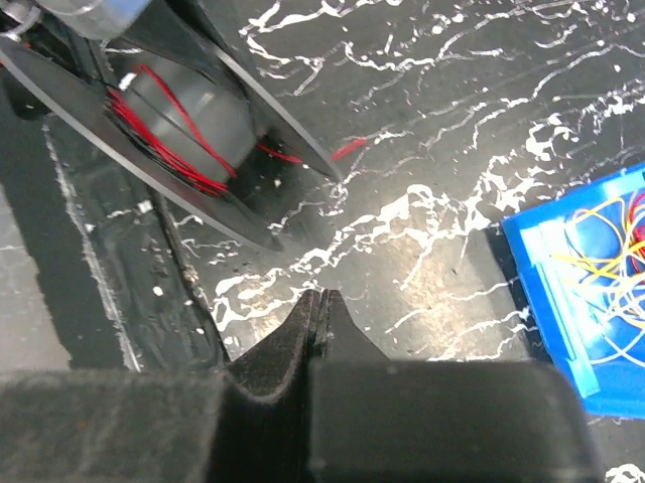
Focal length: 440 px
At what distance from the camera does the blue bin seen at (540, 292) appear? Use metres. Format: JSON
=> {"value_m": 0.317}
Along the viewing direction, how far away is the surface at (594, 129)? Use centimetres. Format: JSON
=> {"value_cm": 37.0}
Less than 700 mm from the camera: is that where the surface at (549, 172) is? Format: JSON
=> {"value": true}
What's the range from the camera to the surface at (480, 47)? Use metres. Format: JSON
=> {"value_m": 0.382}
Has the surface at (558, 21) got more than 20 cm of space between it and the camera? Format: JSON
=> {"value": true}
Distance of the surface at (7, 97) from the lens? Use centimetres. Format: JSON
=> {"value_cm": 40.9}
